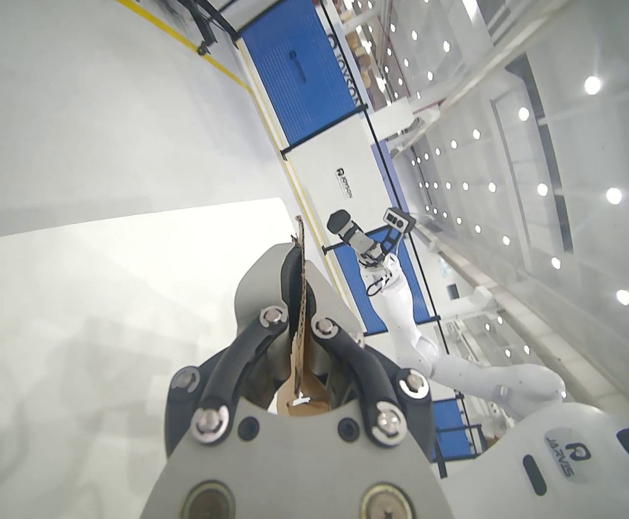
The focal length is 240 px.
Looking through the camera, point (263, 310) is about ten centimetres away.
Of point (76, 103) and point (237, 234), the one farther from the camera is point (76, 103).
From where the picture was taken, point (400, 70) is about five hundred fourteen centimetres away.
Between point (300, 99) and point (144, 226), the greater distance from the camera belongs to point (300, 99).
Point (329, 79) appears at a camera distance of two hundred sixty-seven centimetres.
